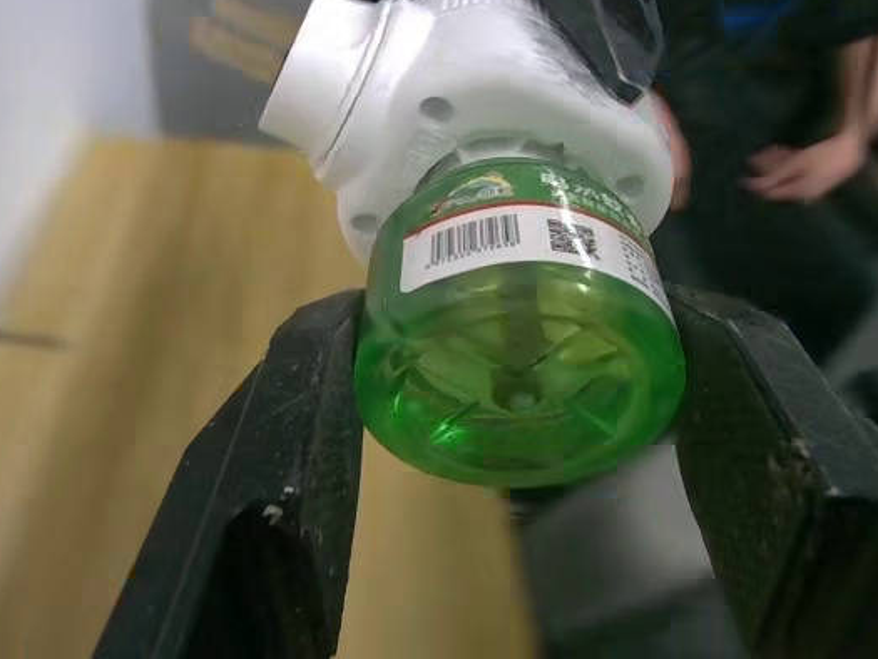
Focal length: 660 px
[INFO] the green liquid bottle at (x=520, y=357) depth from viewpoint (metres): 0.081
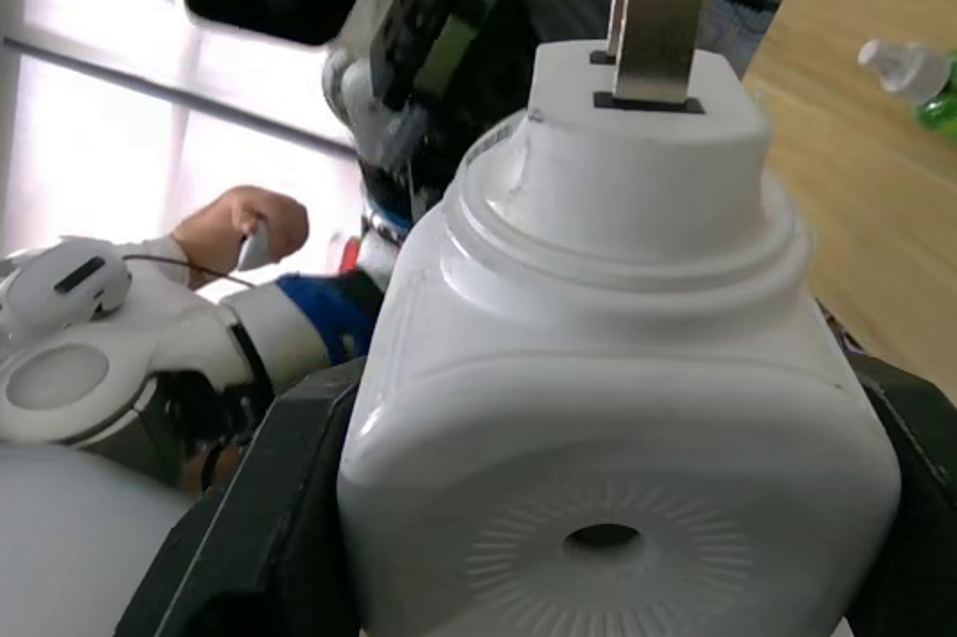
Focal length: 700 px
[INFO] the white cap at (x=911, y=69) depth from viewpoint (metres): 0.348
